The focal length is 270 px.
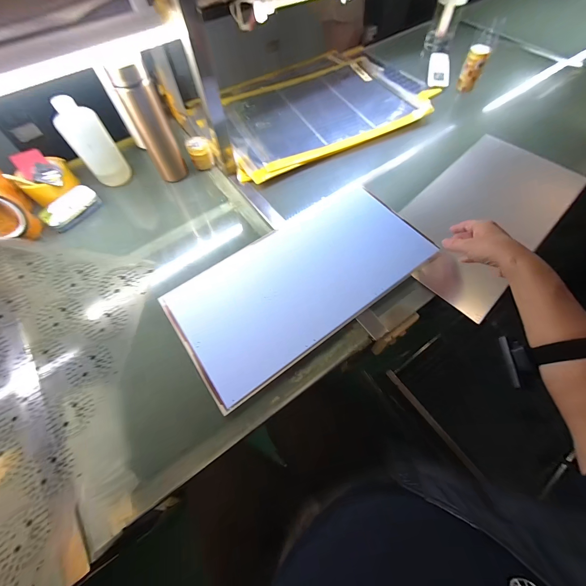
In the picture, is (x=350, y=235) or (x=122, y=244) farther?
(x=122, y=244)

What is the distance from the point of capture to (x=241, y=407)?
41.1 centimetres

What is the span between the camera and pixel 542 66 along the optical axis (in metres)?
1.017

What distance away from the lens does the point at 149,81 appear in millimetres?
483

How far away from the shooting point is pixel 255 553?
1.556 ft

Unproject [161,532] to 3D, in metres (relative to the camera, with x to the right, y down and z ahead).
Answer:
(-0.233, 0.424, 0.479)

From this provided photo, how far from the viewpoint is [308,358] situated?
0.441 m

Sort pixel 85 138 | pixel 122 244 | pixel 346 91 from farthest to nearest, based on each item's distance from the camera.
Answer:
pixel 346 91 > pixel 122 244 > pixel 85 138

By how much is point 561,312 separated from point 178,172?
730 millimetres

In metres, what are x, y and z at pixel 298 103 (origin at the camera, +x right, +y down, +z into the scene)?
(0.015, -0.543, 0.776)

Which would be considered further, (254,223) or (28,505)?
(254,223)

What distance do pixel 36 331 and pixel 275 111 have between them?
0.753 metres

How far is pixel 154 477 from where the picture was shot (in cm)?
38.5

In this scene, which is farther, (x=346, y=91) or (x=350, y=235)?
(x=346, y=91)

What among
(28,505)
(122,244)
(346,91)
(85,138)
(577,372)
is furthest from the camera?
(346,91)

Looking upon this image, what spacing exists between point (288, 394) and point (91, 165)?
0.625 meters

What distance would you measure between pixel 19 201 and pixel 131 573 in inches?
28.08

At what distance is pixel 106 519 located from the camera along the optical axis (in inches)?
13.93

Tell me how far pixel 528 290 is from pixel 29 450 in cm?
60.8

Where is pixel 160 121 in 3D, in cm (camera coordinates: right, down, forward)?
(-26.3, -34.0, 53.5)

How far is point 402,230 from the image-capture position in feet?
1.787

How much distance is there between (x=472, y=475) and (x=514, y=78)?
143.7 centimetres

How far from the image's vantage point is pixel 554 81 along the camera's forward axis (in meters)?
1.032
